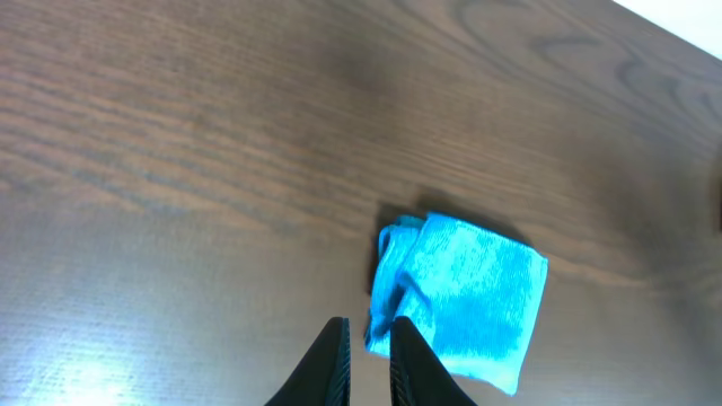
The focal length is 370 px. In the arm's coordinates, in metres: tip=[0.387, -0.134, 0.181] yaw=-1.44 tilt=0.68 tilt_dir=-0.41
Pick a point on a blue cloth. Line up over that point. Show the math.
Blue cloth: at (459, 277)
Where the gripper would land: (360, 333)
Gap right in the picture ≈ 0.151 m
Gap up in the picture ≈ -0.001 m
Picture right, in the arm's axes = (cos(yaw), sin(yaw)) = (cos(-1.44), sin(-1.44)) = (0.130, -0.991)
Picture up, in the arm's axes = (-sin(yaw), cos(yaw)) = (0.991, 0.130)
Move = gap right · picture right + gap up · picture up = 0.151 · (0.130, -0.991) + (-0.001) · (0.991, 0.130) = (0.019, -0.150) m
Goal = tip + move = (0.387, -0.134) + (0.019, -0.150) = (0.406, -0.284) m
Length of the move = √(0.019² + (-0.150)²) = 0.151 m
Lined up before the move (within 0.02 m)? 0.151 ≥ 0.02, so no
